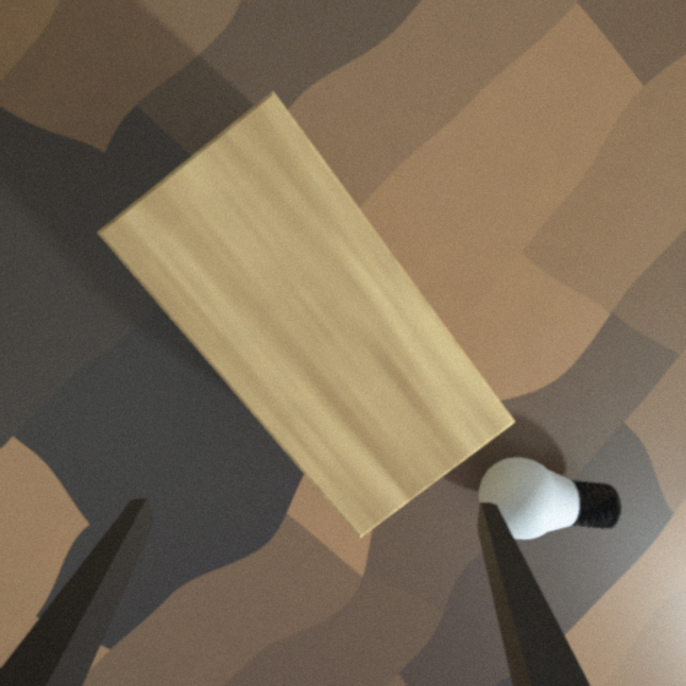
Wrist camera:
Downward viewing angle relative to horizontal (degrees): 78
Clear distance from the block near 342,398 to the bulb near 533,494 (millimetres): 29
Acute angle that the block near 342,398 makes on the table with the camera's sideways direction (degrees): 53
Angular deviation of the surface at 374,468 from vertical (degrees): 90
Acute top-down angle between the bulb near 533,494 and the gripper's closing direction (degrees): 9
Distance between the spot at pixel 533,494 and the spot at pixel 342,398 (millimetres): 83
